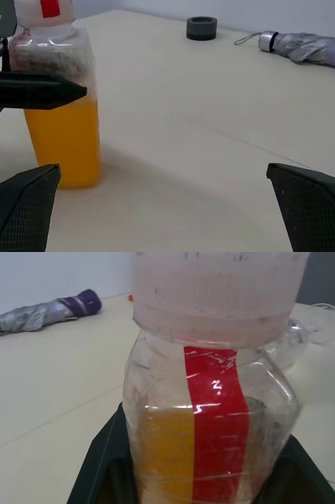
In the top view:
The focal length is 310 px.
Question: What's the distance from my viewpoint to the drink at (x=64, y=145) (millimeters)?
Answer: 261 mm

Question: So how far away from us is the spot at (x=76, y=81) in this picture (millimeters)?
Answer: 242 mm

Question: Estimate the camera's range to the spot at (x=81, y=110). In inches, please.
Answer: 9.9 in

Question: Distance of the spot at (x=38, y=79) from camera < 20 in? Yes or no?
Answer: Yes

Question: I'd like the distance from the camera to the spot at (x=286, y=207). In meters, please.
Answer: 0.096 m

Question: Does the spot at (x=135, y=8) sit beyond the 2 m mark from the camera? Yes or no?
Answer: No

